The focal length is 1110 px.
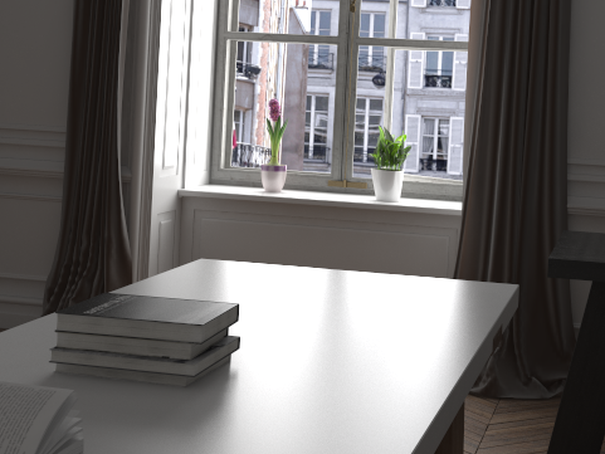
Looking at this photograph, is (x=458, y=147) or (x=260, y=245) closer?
(x=260, y=245)

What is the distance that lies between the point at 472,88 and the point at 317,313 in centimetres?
249

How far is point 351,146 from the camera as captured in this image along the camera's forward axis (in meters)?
5.76

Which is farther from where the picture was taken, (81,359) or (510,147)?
(510,147)

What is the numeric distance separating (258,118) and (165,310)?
22.4 ft

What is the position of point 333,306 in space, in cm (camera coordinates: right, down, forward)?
(7, 18, 261)

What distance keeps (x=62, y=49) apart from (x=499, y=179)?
7.25ft

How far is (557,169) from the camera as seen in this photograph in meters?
4.71

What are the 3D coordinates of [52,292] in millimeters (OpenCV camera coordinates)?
(-1157, 293, 5437)

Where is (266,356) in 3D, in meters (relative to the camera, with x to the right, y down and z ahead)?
(-0.06, 0.24, 2.13)

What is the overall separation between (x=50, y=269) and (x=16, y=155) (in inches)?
23.0

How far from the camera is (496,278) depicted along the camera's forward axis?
15.8ft

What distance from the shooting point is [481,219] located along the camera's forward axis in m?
4.82

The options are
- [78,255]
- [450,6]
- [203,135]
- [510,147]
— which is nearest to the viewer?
[510,147]

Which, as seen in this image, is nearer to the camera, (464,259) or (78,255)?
(464,259)

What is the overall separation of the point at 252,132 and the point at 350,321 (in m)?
6.41

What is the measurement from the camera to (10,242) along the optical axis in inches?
221

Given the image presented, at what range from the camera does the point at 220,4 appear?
19.3ft

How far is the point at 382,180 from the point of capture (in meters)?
5.47

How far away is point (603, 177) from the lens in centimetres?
475

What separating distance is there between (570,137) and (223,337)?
3.08m

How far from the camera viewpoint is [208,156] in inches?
235

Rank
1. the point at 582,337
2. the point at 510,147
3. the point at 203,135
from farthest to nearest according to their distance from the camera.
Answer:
the point at 203,135 → the point at 510,147 → the point at 582,337
